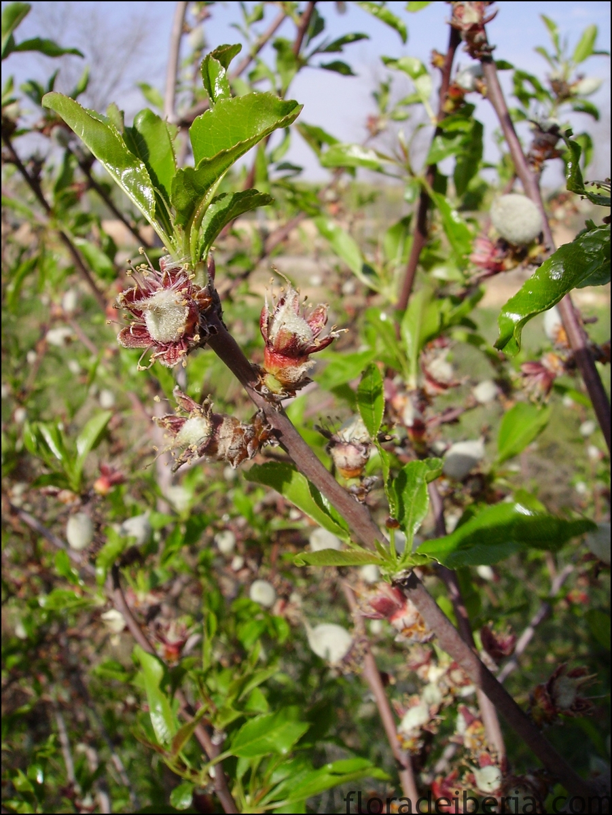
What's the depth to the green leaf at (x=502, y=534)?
5.3 inches.
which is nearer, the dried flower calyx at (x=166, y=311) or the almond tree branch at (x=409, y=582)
The dried flower calyx.
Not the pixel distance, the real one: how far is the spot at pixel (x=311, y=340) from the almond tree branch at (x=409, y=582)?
1.9 inches.
